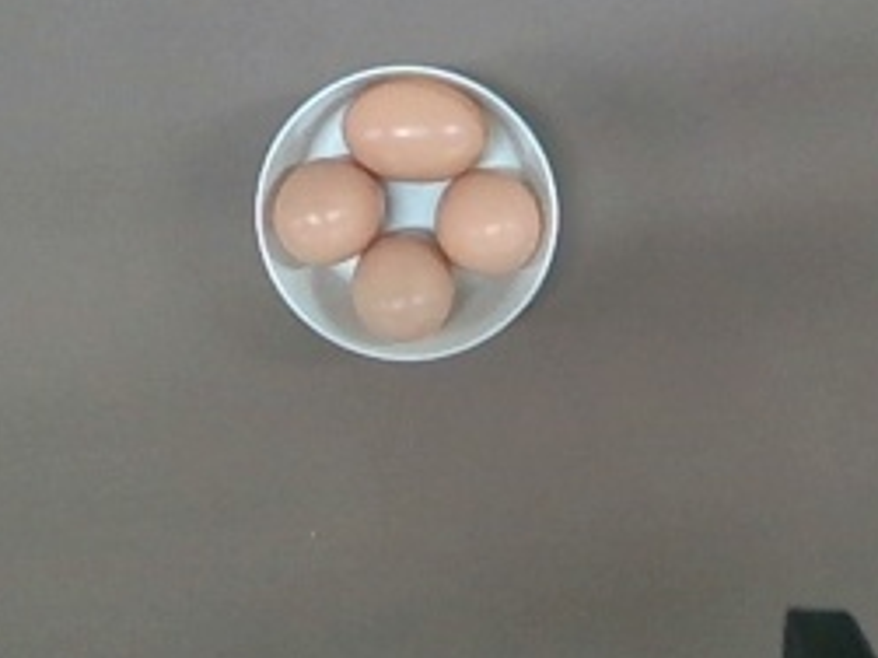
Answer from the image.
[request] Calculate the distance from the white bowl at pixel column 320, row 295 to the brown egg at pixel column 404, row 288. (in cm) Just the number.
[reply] 4.1
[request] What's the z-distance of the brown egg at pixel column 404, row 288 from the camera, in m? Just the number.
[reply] 0.528
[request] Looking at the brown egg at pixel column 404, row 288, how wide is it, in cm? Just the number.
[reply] 3.9
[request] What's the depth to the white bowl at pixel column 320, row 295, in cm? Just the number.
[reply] 54.8
